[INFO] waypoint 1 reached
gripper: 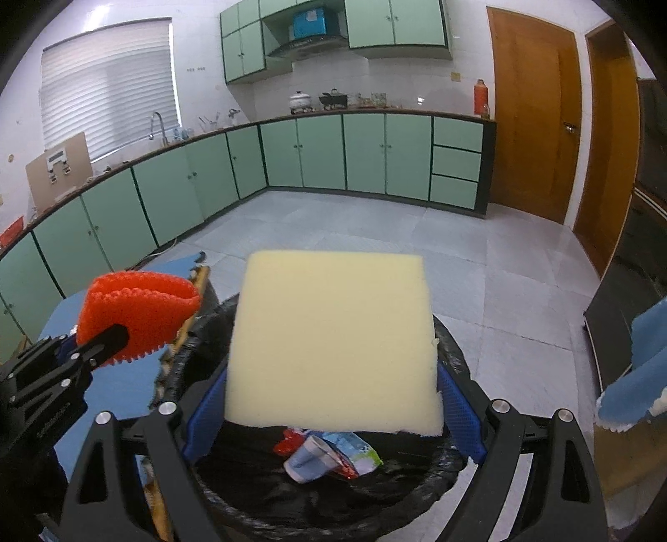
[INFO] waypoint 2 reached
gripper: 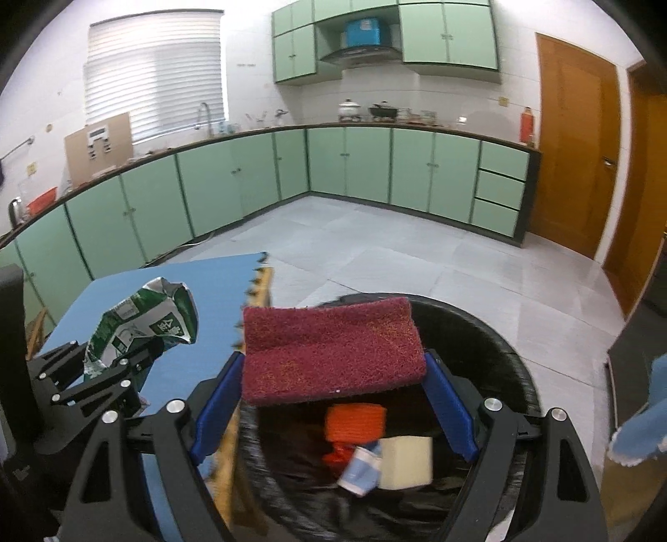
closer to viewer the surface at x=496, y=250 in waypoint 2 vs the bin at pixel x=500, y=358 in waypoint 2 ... the bin at pixel x=500, y=358 in waypoint 2
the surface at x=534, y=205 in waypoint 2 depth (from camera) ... 5.7 ft
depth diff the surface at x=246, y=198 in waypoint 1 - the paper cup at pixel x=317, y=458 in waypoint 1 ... 6.9 ft
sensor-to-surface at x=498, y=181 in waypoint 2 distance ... 4.9 ft
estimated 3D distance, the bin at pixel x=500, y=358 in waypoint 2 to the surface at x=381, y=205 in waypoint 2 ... 7.0 ft
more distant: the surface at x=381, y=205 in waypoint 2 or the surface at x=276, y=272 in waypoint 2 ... the surface at x=381, y=205 in waypoint 2
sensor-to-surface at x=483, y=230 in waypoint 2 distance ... 5.8 ft
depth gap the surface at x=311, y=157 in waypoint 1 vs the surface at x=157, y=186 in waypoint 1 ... 2.2 ft
